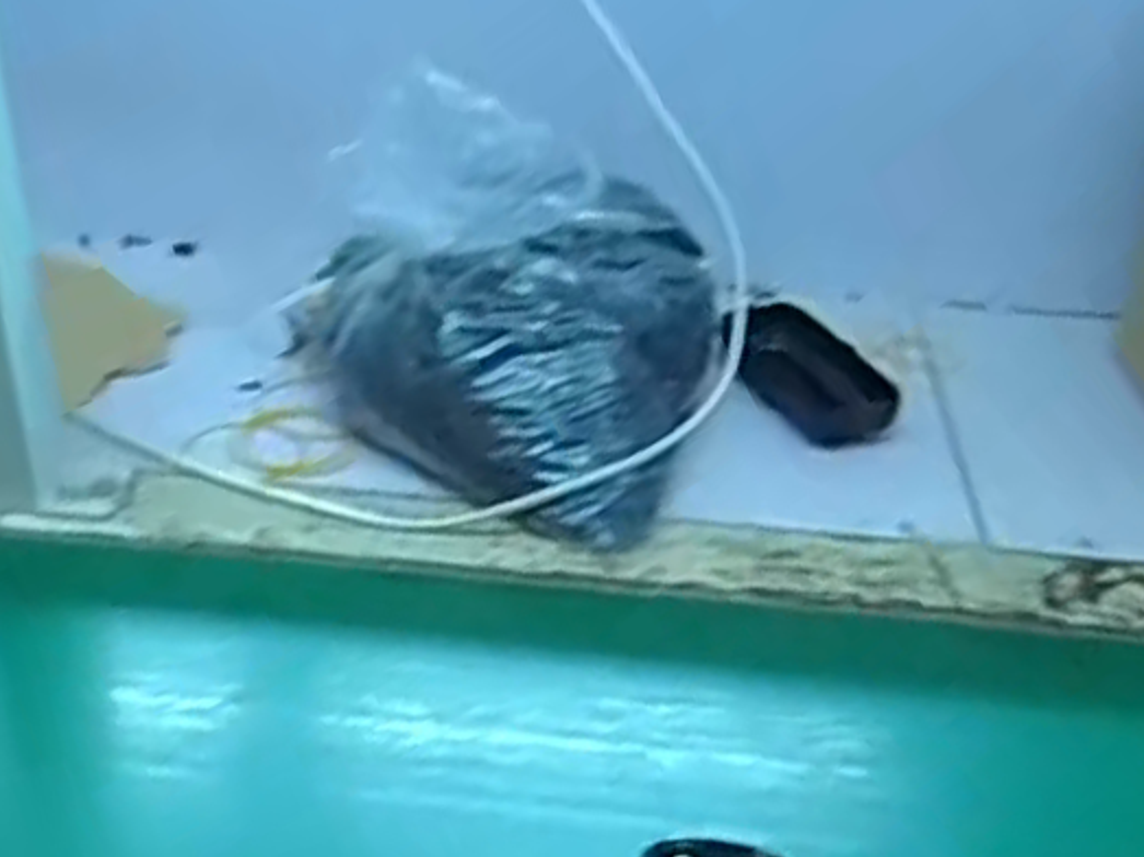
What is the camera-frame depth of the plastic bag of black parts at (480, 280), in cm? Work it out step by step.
Opposite edges: (353, 171), (725, 356)
Actual size across the line of sight ≈ 20.1 cm
Apparent size = √((725 - 353)² + (356 - 171)²) = 415 px
Focal length ≈ 1440 px
Distance from the camera = focal length · actual size / apparent size = 1440 · 20.1 / 415 = 69.7 cm
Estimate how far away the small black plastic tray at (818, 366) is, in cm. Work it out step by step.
Opposite edges: (747, 311), (887, 431)
Actual size across the line of sight ≈ 9.4 cm
Apparent size = √((887 - 747)² + (431 - 311)²) = 184 px
Distance from the camera = focal length · actual size / apparent size = 1440 · 9.4 / 184 = 73.6 cm
